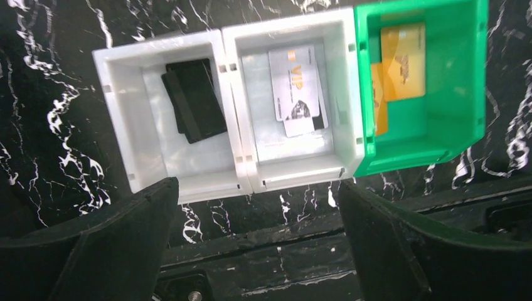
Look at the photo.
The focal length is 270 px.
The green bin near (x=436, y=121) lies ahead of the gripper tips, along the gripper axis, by 6 inches.
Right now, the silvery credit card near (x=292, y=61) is 9 inches from the gripper tips.
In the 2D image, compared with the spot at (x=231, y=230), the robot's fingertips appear higher.
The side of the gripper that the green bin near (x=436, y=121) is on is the right.
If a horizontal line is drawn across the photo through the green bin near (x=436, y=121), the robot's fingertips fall below it.
